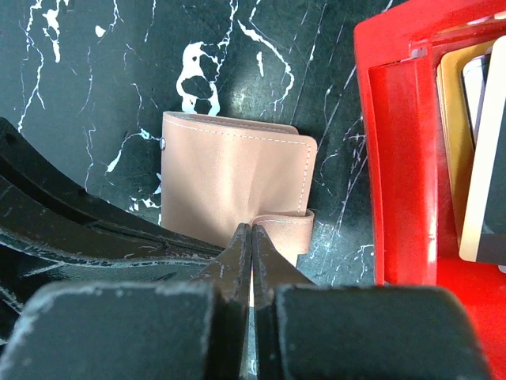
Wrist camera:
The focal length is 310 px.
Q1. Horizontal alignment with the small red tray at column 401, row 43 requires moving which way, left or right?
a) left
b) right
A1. b)

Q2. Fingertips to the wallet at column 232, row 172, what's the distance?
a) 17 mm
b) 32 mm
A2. b)

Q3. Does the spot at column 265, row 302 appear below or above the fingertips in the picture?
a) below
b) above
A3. a)

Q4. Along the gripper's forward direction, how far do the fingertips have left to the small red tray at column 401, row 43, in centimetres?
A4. 1.1 cm

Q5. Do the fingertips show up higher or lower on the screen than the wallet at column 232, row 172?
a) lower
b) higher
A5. a)

